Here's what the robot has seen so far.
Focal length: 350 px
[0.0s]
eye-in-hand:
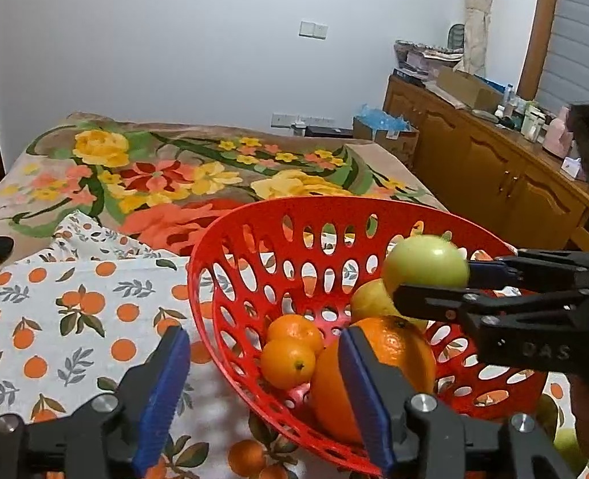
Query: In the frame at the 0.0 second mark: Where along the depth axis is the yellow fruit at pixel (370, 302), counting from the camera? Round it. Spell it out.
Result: twenty-six centimetres
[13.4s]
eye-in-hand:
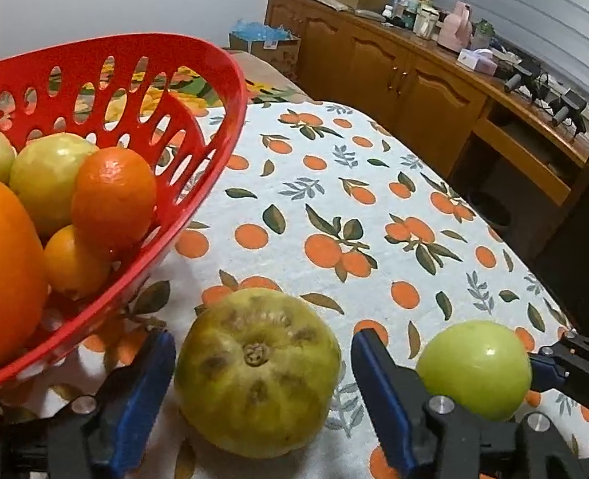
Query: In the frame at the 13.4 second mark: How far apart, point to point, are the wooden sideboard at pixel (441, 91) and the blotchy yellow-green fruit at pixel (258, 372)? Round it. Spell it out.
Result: one hundred thirty-four centimetres
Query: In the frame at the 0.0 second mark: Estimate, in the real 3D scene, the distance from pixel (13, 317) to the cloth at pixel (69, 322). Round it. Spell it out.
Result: six centimetres
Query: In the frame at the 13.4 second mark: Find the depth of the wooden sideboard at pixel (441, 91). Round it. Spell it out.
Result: one hundred sixteen centimetres
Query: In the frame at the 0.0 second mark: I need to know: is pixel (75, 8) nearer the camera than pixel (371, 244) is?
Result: no
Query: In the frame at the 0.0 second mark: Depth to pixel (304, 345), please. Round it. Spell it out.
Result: twenty-one centimetres
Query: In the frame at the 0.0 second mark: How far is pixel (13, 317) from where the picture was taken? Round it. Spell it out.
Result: twenty-three centimetres
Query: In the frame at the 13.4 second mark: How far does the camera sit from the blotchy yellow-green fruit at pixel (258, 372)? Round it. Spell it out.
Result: nine centimetres
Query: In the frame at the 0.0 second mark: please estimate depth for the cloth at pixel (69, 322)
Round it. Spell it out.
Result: twenty-five centimetres
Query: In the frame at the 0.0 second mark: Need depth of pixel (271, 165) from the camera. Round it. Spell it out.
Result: one hundred eighteen centimetres
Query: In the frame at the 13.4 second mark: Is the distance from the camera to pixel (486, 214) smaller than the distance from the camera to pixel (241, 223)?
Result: no
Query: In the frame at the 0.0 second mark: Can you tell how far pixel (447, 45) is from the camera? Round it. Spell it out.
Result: two hundred two centimetres
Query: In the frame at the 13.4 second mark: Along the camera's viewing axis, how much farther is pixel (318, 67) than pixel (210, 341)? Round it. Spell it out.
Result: one hundred fifty-seven centimetres
